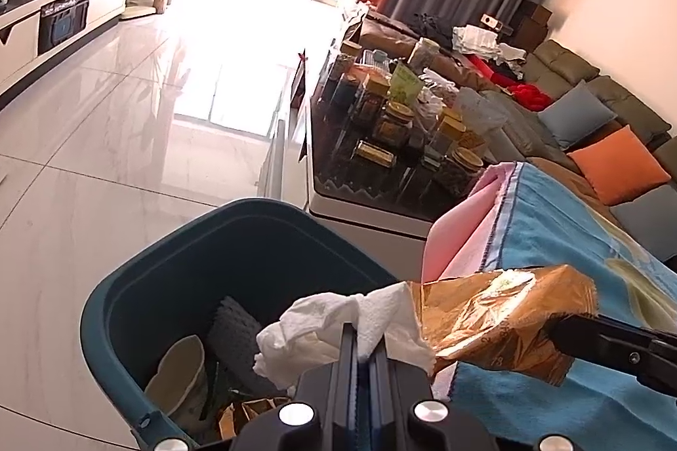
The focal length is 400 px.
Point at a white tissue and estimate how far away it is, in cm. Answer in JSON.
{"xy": [316, 332], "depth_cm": 11.5}
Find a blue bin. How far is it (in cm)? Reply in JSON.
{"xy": [145, 293], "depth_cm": 22.3}
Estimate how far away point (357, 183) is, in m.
0.88
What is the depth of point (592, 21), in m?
2.49
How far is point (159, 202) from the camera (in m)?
1.14
